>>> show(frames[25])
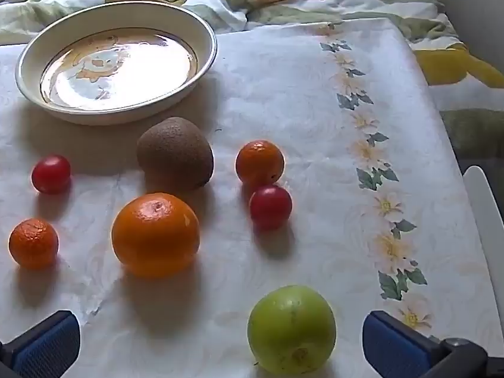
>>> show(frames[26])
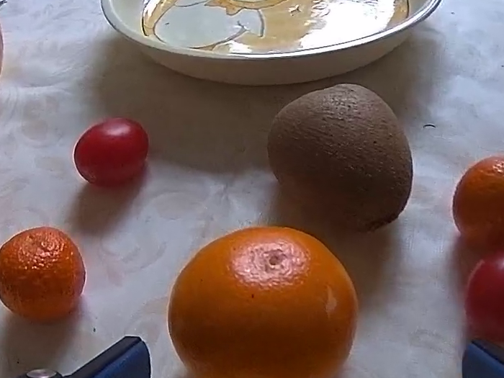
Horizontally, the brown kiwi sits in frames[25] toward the left.
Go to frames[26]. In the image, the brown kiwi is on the right.
